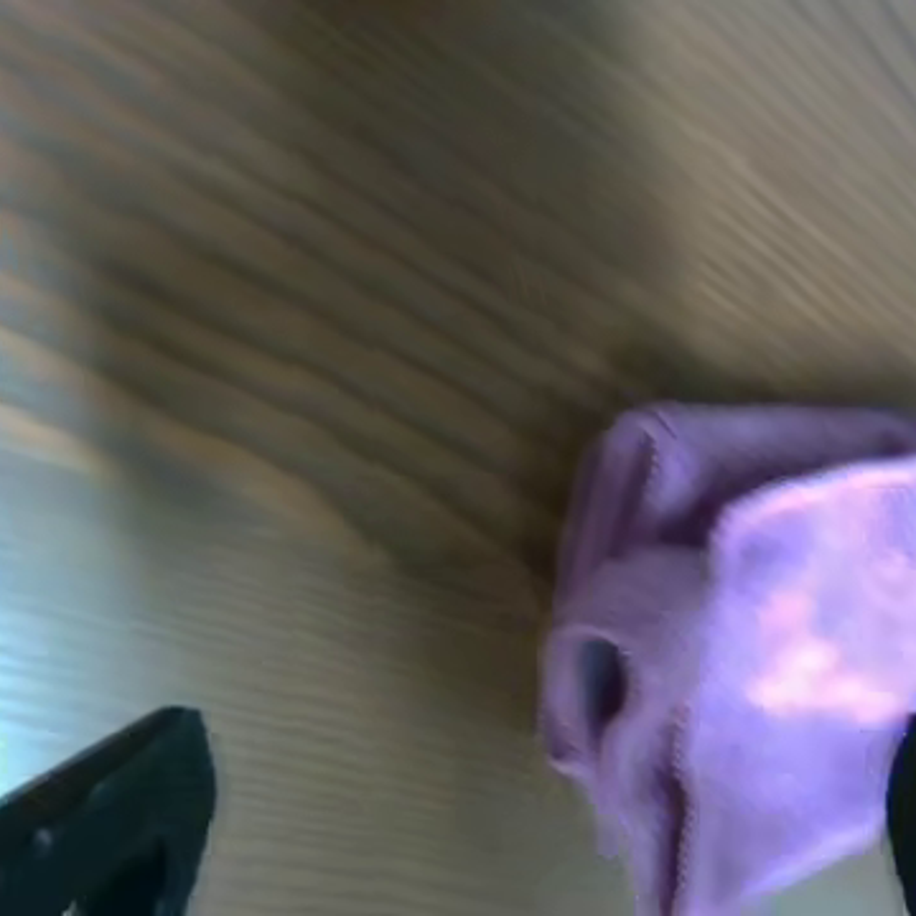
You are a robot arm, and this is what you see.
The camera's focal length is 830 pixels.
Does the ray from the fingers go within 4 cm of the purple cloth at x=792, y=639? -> Nope.
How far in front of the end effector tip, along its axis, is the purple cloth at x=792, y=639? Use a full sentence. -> The forward offset of the purple cloth at x=792, y=639 from the gripper's fingertips along the approach axis is 9.3 cm.
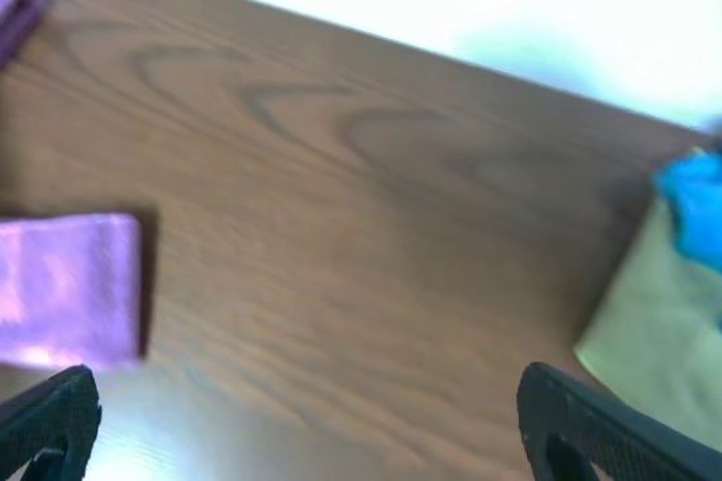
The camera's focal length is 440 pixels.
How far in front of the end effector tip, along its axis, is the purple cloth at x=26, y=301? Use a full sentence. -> The forward offset of the purple cloth from the gripper's fingertips along the approach axis is 18.4 cm.
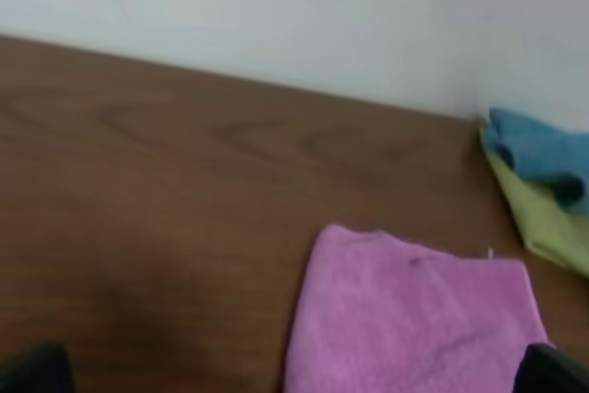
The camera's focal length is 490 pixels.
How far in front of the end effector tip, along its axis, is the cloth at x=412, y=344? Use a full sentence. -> The forward offset of the cloth at x=412, y=344 from the gripper's fingertips along the approach axis is 21.8 cm.
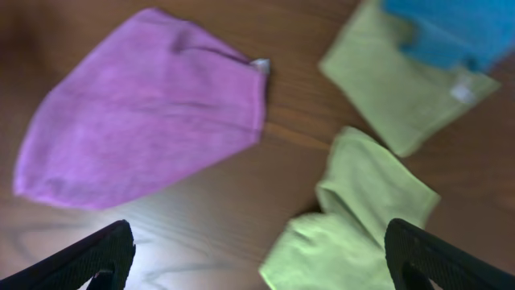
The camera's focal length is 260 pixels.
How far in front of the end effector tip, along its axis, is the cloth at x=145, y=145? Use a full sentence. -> The forward offset of the cloth from the gripper's fingertips along the approach axis is 24.7 cm.
